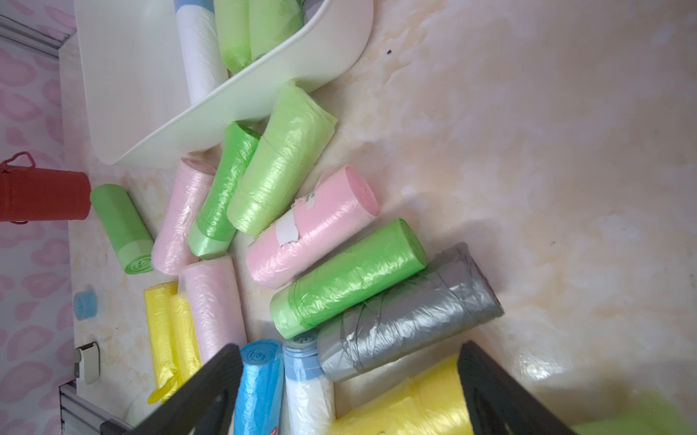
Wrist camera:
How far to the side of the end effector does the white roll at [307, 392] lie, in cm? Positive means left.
3.4
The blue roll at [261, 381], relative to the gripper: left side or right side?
left
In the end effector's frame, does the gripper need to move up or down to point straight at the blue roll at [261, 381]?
down
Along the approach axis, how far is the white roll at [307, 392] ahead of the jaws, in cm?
6.6
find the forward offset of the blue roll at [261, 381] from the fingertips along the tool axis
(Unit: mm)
89
